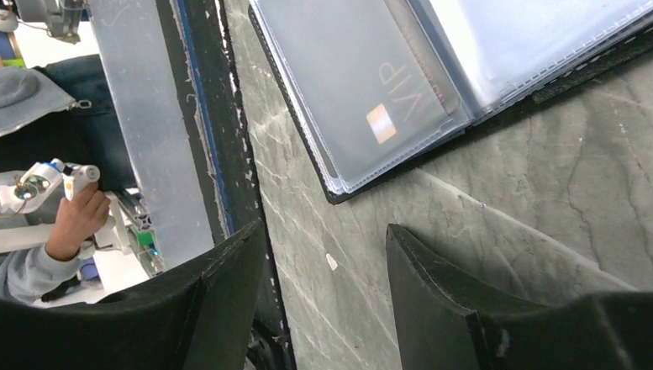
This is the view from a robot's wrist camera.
1. Of the surface at column 207, row 97 and the surface at column 427, row 129, which sits deeper in the scene?
Checking the surface at column 207, row 97 against the surface at column 427, row 129, the farther from the camera turns out to be the surface at column 207, row 97.
2. Is the camera more than 0.22 m away from the surface at column 403, row 113?
Nope.
3. What's the depth to the surface at column 13, row 133?
The distance from the camera to the surface at column 13, row 133 is 0.866 m.
